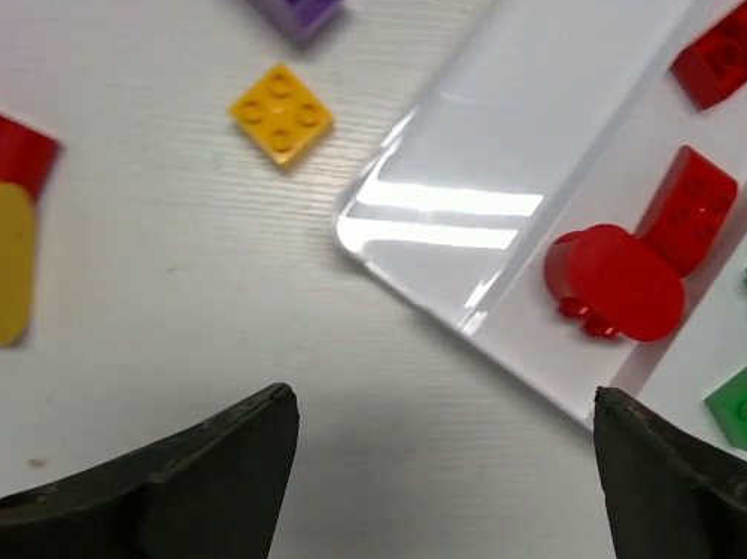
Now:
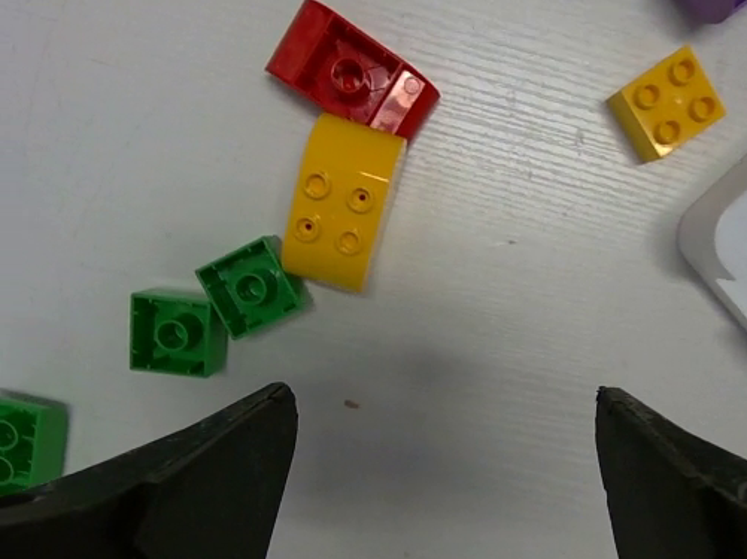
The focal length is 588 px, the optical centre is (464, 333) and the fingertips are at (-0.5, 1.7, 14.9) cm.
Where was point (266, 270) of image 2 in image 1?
out of view
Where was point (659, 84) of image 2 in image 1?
[261, 98]
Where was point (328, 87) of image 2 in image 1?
out of view
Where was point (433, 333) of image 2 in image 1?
[111, 373]
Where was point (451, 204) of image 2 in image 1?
[102, 245]
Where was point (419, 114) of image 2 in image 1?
[40, 162]
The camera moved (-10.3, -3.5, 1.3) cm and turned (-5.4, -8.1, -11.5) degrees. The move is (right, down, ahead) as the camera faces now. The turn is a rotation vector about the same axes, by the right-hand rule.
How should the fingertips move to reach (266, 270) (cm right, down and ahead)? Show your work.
Match in image 1: out of view, so can't triangulate
Depth ≈ 23.7 cm
Right of the camera = (x - centre x) · depth / focal length = (266 - 464) · 23.7 / 588 = -8.0 cm
Down from the camera = (y - centre y) · depth / focal length = (270 - 333) · 23.7 / 588 = -2.5 cm
From the fingertips = (right, down, depth) - fingertips = (-8.0, -2.5, 23.7) - (-0.5, 1.7, 14.9) = (-7.5, -4.2, 8.8) cm
Would closing now pinch that exact spot? no
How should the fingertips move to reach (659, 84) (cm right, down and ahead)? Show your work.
Match in image 1: (261, 98)
Lens distortion: small
Corrected for the turn = (261, 98) rotated by (5.4, 8.1, 11.5) degrees = (399, 12)
Parallax in x = 399 - 659 = -260 px
Pixels from centre = 399 - 464 = -65 px
Depth = (focal length · move right - pixels from centre · move ahead) / parallax = (588 · (-10.3) - (-65) · 1.3) / (-260) = (-6056.4 - (-84.5)) / (-260) = -5971.9 / (-260) = 23.0 cm
Right of the camera ≈ 7.7 cm
Down from the camera ≈ -9.9 cm
From the fingertips = (right, down, depth) - fingertips = (7.7, -9.9, 23.0) - (-0.5, 1.7, 14.9) = (8.2, -11.6, 8.1) cm
Would closing now pinch that exact spot? no
